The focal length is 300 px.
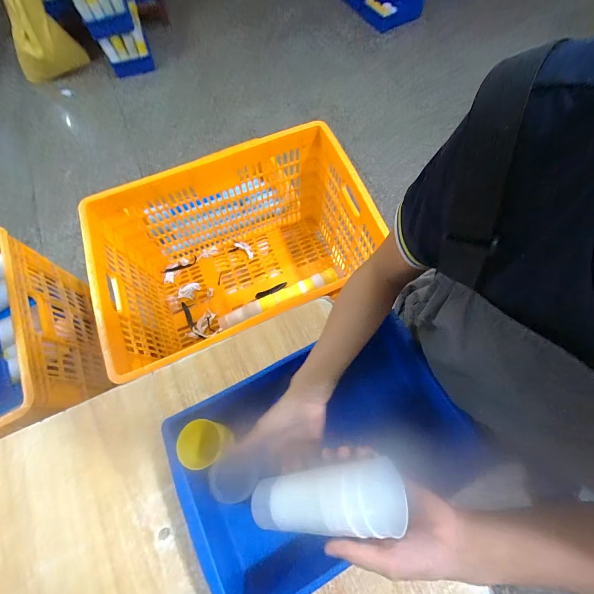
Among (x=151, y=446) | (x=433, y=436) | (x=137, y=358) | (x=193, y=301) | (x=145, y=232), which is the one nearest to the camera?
(x=433, y=436)

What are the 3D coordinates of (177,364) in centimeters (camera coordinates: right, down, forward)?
(-22.6, 12.7, 56.2)

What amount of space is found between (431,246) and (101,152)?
1.919 metres

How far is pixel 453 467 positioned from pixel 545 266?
1.082 ft

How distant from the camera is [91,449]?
50.4 centimetres

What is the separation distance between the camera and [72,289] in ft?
2.744

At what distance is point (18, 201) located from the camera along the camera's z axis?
1524 millimetres

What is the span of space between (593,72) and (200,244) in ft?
3.230

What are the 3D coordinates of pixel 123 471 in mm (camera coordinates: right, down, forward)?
(-291, 293, 496)

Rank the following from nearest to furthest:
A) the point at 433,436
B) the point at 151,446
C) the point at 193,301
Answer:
the point at 433,436, the point at 151,446, the point at 193,301

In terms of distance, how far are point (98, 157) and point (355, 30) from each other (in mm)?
1921

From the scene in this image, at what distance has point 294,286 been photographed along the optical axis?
96.8 cm

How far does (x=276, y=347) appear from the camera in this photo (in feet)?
1.871

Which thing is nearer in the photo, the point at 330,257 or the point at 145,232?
the point at 145,232

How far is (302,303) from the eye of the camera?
2.007 ft

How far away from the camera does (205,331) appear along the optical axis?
96.1 centimetres

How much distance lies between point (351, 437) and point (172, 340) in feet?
2.180

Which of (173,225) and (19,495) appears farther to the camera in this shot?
(173,225)

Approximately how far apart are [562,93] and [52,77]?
243.3 cm

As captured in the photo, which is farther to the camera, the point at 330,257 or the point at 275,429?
the point at 330,257

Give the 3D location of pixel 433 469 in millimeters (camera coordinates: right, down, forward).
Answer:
(189, 240, 410)

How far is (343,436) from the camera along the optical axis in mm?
459

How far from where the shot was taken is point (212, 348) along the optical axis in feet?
1.880
